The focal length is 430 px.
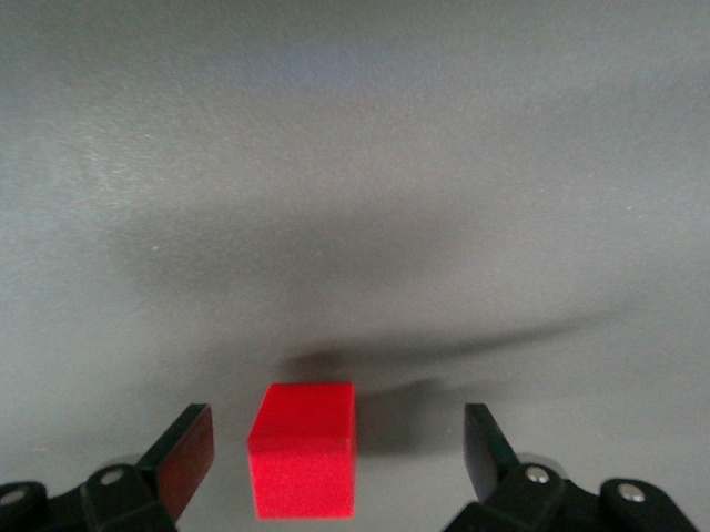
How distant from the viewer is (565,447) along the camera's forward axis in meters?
0.181

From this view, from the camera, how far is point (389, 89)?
0.144 metres

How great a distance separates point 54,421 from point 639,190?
0.249m

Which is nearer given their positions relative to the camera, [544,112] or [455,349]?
[544,112]

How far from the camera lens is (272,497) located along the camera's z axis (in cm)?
14.4

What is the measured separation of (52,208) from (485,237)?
0.523 ft

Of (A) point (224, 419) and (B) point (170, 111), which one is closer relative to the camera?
(B) point (170, 111)

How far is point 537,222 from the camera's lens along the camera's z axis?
0.509ft

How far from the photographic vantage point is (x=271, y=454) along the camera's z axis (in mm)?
140

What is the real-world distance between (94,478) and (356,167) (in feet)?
0.386

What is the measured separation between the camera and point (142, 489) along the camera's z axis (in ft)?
0.328

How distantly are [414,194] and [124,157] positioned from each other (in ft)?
0.340

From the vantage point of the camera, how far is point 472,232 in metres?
0.157

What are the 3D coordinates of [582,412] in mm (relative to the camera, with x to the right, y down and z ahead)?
(93, 60, 176)

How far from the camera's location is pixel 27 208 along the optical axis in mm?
157

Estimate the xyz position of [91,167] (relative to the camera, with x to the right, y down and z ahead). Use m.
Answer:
(-0.095, -0.036, 0.152)

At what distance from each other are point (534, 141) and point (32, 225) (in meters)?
0.184

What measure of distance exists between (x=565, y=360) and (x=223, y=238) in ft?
0.462

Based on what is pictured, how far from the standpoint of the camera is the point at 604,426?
17.8 cm

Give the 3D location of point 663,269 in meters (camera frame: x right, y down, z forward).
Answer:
(0.115, 0.001, 0.159)

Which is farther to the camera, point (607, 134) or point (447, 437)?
point (447, 437)
